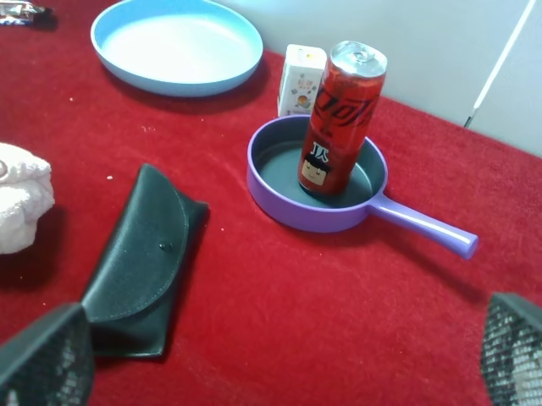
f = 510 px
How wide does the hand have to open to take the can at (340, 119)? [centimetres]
5.2 centimetres

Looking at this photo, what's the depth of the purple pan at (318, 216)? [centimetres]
48.0 centimetres

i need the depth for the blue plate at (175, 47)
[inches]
26.9 inches

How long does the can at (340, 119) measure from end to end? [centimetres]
15.8 centimetres

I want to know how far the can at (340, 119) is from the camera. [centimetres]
45.2 centimetres

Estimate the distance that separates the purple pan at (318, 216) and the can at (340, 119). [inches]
3.6 inches

